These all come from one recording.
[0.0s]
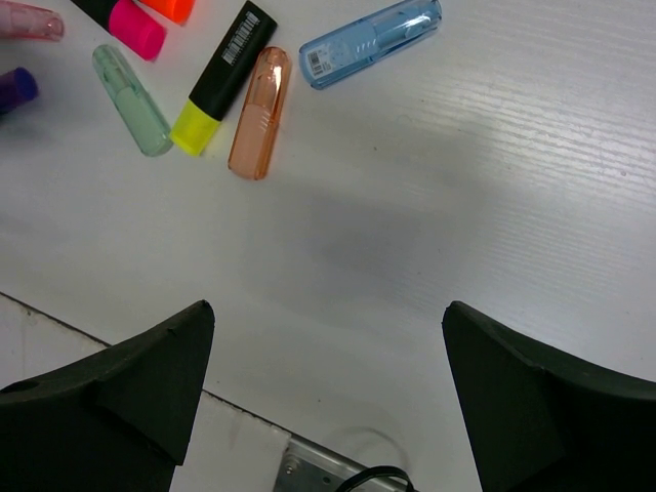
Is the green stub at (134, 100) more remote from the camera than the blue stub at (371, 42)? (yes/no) yes
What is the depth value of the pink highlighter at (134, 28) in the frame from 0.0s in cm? The camera is 26.6 cm from the pink highlighter at (134, 28) in the frame from 0.0s.
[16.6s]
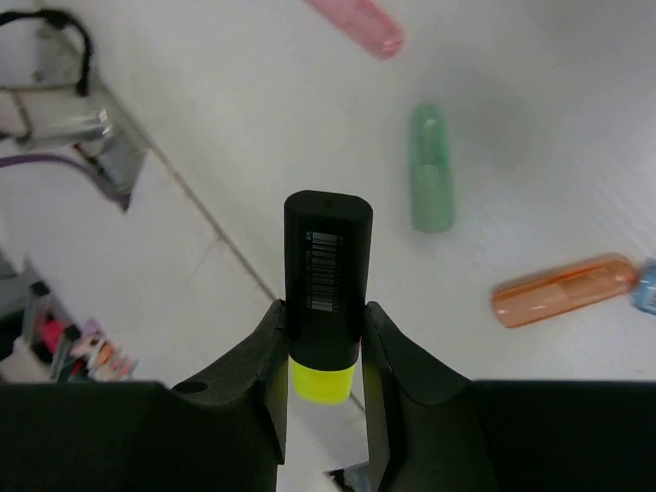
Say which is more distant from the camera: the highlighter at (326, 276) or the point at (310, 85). The point at (310, 85), I'd say.
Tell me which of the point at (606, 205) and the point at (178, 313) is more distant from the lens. My answer is the point at (178, 313).
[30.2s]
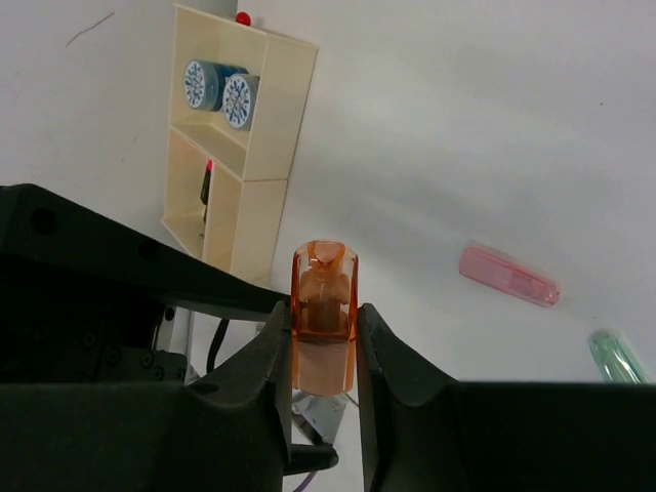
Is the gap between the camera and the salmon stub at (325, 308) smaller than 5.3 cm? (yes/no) no
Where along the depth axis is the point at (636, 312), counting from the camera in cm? I'd say 28.3 cm.
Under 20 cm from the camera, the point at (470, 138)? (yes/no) no
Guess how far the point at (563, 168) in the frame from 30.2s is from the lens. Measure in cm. Close to 30.2 cm.
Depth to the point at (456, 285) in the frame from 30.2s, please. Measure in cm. Depth: 38.3 cm.
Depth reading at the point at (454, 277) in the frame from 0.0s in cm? 26.0 cm, roughly.
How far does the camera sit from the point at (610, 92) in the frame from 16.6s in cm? About 20.7 cm from the camera.
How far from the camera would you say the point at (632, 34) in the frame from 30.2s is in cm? It's about 26.1 cm away.
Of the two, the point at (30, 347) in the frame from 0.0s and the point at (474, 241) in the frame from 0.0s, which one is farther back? That's the point at (30, 347) in the frame from 0.0s.
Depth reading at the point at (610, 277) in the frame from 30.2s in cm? 29.1 cm or so.
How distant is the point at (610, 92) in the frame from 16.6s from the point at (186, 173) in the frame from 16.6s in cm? I get 36.9 cm.
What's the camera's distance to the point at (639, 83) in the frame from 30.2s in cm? It's roughly 26.2 cm from the lens.
